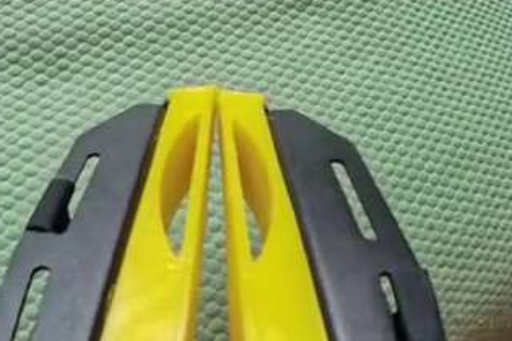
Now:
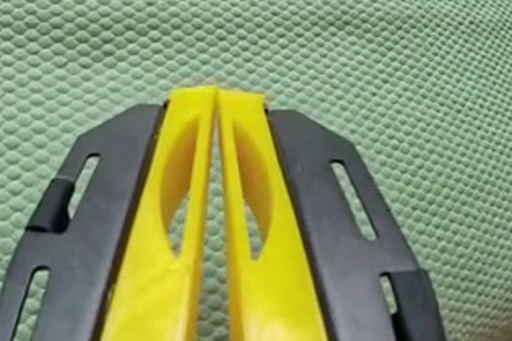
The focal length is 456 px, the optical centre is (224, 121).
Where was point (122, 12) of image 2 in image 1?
[73, 25]
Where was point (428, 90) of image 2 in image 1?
[402, 60]
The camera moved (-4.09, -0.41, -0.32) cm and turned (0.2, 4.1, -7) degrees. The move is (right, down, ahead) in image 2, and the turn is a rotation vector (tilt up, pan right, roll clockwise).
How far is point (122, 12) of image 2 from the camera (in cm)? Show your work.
In image 1: (73, 25)
Lens distortion: too large to triangulate
Estimated depth ≈ 25.1 cm
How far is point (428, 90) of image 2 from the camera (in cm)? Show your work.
In image 1: (402, 60)
Lens distortion: too large to triangulate
Estimated depth ≈ 30.3 cm
